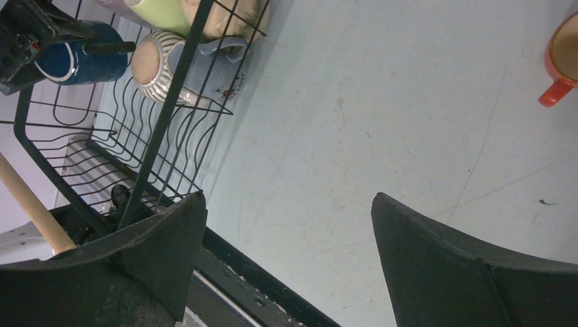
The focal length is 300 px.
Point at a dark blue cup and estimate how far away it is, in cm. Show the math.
Pixel: (73, 65)
Edges: (56, 82), (119, 35)
Size in the image = √((119 − 56)² + (82 − 35)²) = 79 px
Actual size ≈ 10.7 cm
Distance from the camera = focal length × actual size ÷ size in the image = 300 × 10.7 ÷ 79 = 40.6 cm
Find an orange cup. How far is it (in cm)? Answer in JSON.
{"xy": [562, 45], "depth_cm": 23.8}
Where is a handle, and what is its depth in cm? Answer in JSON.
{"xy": [43, 219], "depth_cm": 35.2}
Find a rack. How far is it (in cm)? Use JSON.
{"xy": [133, 156], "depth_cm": 56.6}
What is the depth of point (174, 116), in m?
0.516
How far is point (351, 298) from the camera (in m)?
0.380
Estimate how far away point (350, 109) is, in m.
0.372
